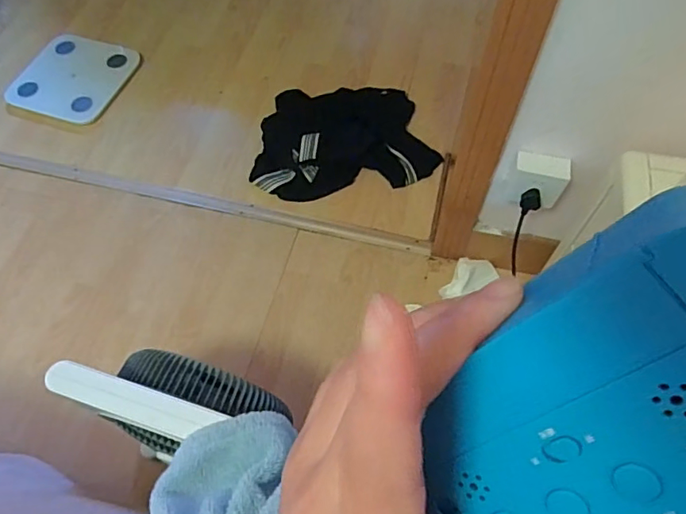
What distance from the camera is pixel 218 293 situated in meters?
1.123

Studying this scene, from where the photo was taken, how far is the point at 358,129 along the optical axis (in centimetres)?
123.3

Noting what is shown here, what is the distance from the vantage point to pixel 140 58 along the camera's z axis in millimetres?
1444

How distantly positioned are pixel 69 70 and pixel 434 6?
3.368ft

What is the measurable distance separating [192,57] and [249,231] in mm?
581

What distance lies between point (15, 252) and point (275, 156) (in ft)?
2.066

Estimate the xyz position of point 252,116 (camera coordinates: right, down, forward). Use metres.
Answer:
(-0.229, -0.358, 1.317)

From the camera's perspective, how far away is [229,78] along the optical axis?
4.551 ft

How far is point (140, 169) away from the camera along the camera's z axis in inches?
49.73

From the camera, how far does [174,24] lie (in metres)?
1.472

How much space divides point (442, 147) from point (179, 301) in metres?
0.711

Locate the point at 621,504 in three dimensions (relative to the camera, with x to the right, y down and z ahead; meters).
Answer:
(0.074, 0.066, 0.138)

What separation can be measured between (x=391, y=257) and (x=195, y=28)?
0.893m

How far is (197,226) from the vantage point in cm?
119.8

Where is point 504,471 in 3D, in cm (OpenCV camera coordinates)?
(4.8, 6.4, 15.4)

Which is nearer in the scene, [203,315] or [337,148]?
[203,315]

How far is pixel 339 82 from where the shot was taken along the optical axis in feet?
4.624

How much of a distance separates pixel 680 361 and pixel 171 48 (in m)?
1.558

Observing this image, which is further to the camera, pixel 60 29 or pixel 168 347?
pixel 60 29

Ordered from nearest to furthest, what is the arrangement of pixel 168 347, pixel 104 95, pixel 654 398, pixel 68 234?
1. pixel 654 398
2. pixel 168 347
3. pixel 68 234
4. pixel 104 95

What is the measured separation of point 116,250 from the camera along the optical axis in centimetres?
117.6

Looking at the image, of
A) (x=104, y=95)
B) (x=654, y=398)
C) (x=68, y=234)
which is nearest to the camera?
(x=654, y=398)

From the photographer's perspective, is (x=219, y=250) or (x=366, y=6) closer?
(x=219, y=250)
